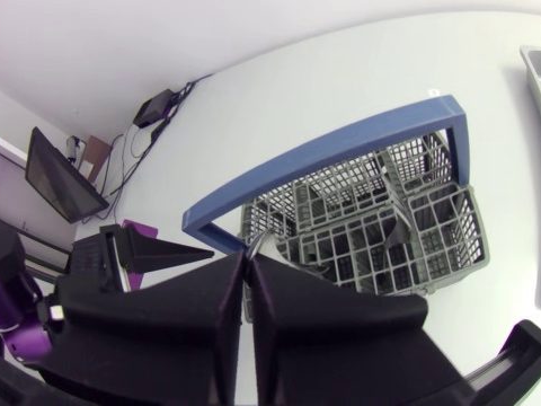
Q: Please give distance of the surface at (165, 362) from the surface at (91, 199).
A: 89.7 cm
Q: Guess how far the surface at (256, 84) is from the lens.
A: 61.3 cm
Q: What's the z-distance of the surface at (177, 361) from the camera?
A: 3.5 cm
Q: How much deeper does the surface at (228, 115) sit in the image than the surface at (165, 362)?
A: 59.0 cm
